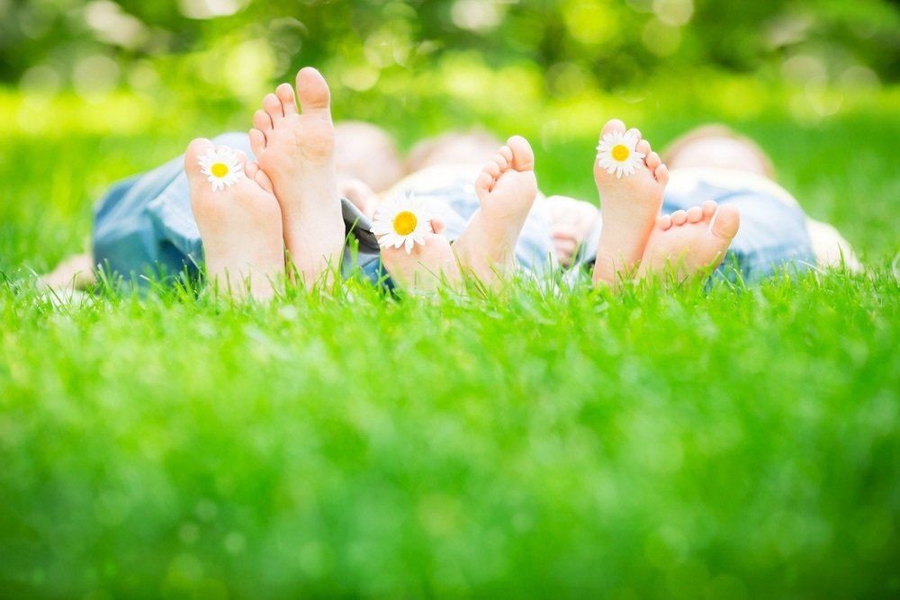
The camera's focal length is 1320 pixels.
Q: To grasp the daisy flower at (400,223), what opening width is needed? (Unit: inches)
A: 1.9 inches or so.
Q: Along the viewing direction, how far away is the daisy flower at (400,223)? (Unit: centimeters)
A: That's 108.0 centimeters.
